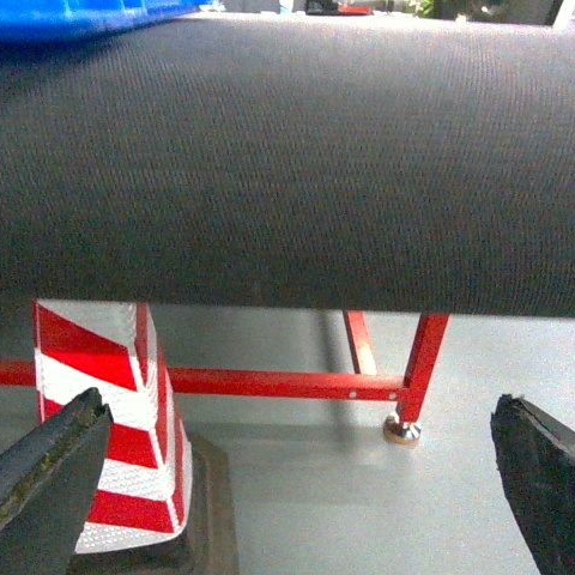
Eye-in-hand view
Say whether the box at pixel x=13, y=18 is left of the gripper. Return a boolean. true
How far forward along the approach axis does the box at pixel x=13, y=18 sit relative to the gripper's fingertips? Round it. 7 cm
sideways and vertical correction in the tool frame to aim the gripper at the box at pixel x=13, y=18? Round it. left: 7 cm and up: 7 cm
